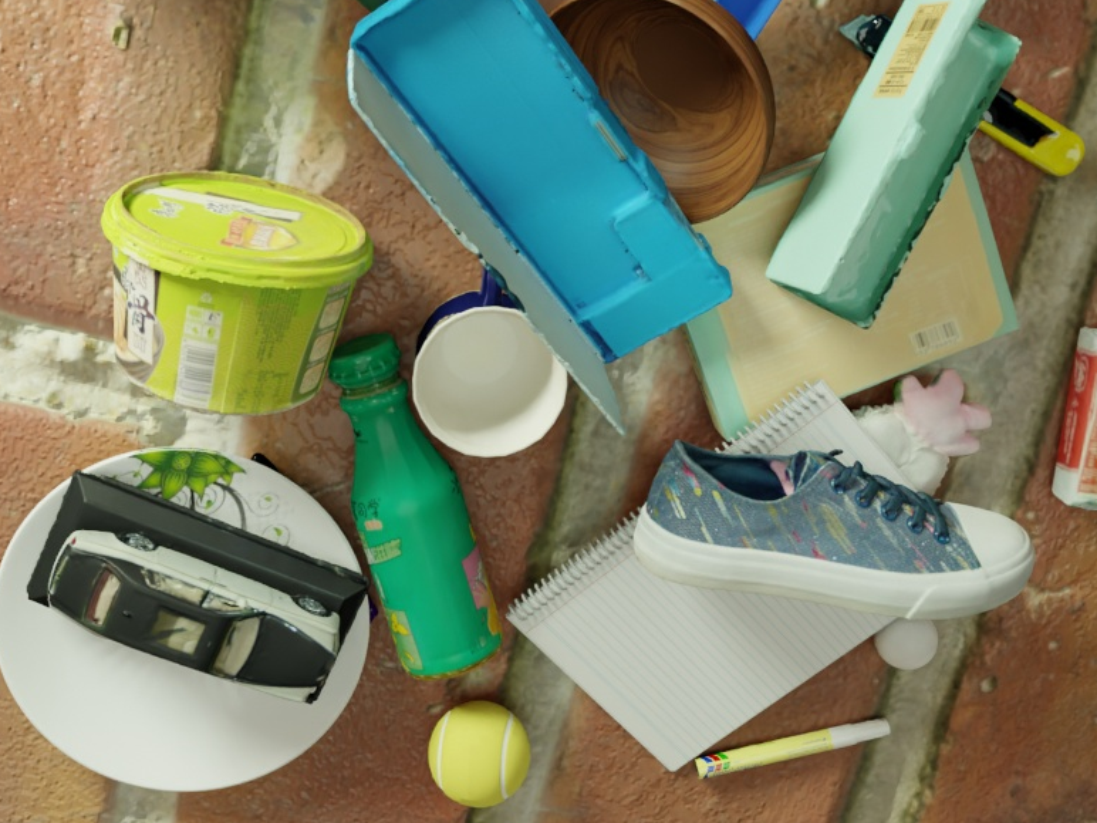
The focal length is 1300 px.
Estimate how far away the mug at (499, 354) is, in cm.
76.3
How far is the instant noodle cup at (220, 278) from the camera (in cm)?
72.5
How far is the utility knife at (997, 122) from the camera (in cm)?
78.7
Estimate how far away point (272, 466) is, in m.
0.814
